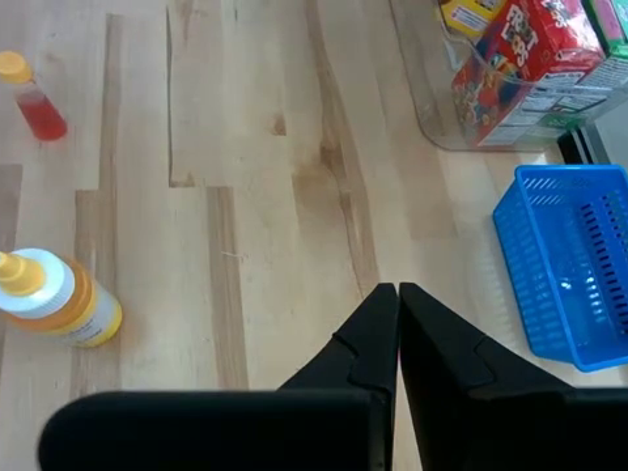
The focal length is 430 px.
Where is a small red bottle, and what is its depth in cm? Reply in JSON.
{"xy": [11, 67], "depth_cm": 23.3}
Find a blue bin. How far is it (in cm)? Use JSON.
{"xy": [605, 321], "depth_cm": 36.2}
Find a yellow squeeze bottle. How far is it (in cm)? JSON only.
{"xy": [41, 287], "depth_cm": 17.3}
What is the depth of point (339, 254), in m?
0.319
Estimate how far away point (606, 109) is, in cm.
33.6
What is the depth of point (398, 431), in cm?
28.6
